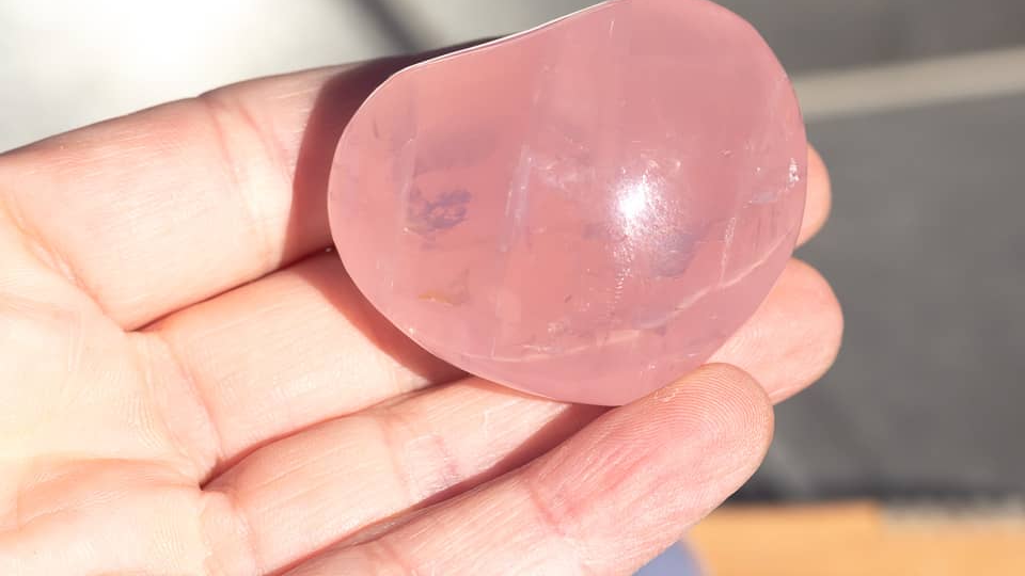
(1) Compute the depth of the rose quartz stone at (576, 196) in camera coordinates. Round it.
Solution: approx. 20 cm
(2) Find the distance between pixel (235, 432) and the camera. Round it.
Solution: approx. 21 cm
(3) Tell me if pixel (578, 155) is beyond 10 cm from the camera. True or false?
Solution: true
